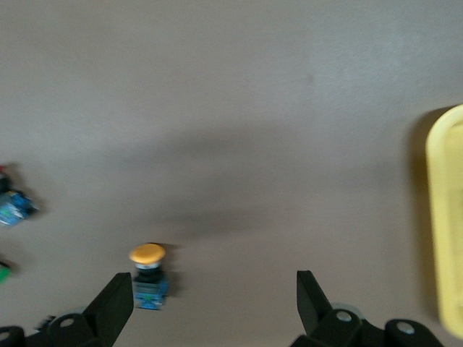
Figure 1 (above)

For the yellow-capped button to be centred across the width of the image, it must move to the right.
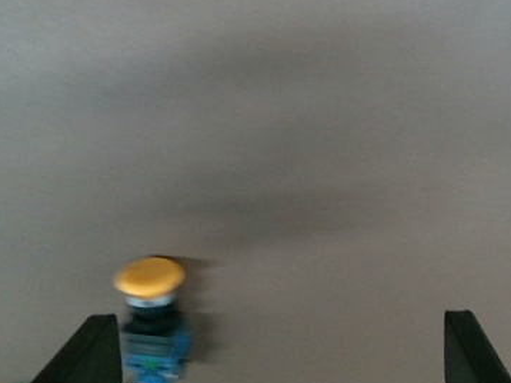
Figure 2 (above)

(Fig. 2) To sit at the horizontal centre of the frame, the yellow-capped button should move right.
